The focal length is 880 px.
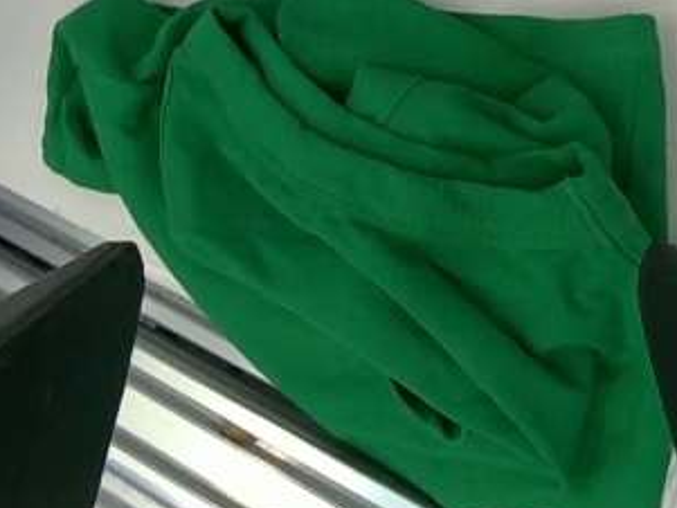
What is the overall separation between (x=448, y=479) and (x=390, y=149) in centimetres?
14.1

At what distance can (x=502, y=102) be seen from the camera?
0.336 metres

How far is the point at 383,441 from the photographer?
0.383 m

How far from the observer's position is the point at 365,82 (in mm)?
340

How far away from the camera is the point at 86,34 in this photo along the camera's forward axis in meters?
0.398

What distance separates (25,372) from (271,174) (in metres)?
0.244

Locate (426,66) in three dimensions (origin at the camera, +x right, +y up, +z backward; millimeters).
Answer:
(35, 76, -348)

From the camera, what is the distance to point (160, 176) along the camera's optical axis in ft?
1.288

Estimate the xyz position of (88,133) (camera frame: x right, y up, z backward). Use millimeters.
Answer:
(-122, 59, -435)

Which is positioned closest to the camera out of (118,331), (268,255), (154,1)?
(118,331)

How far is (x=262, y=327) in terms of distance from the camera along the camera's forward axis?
1.289 ft

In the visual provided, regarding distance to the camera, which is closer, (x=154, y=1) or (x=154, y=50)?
(x=154, y=50)

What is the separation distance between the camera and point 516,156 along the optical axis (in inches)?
12.72

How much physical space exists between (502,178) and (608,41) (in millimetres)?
74

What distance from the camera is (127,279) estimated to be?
0.484 ft

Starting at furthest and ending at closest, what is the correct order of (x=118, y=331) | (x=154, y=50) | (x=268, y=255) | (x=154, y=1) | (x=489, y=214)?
(x=154, y=1), (x=154, y=50), (x=268, y=255), (x=489, y=214), (x=118, y=331)

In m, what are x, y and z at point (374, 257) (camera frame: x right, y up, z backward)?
(0.013, -0.001, -0.321)

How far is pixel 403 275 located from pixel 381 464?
0.119 m

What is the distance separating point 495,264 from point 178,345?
187 mm

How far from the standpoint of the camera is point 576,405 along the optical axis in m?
0.325

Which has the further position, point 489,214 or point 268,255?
point 268,255

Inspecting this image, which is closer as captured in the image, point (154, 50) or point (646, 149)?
point (646, 149)

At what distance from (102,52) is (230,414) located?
0.176 meters
